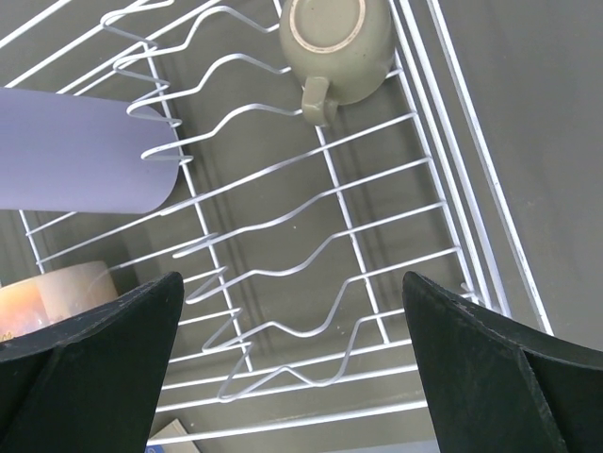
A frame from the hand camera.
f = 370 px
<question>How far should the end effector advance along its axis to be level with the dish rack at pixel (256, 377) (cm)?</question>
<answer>About 2.2 cm.</answer>
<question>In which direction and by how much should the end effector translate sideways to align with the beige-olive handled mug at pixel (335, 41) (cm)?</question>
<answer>2.2 cm right.</answer>
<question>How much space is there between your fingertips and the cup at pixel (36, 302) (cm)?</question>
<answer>About 20.1 cm.</answer>
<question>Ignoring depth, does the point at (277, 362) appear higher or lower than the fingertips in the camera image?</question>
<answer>Lower.</answer>
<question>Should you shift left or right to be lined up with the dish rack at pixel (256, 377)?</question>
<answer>Left.</answer>
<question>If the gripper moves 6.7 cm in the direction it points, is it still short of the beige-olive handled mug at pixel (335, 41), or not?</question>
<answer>Yes.</answer>
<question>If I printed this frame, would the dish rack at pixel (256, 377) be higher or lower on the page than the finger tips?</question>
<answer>Lower.</answer>
